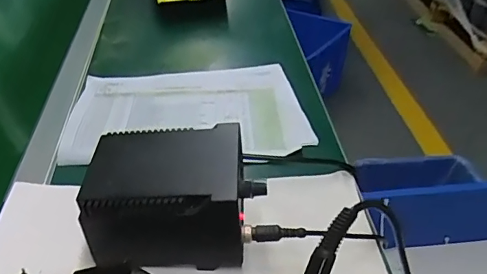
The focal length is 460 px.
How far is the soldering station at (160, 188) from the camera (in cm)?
44.4
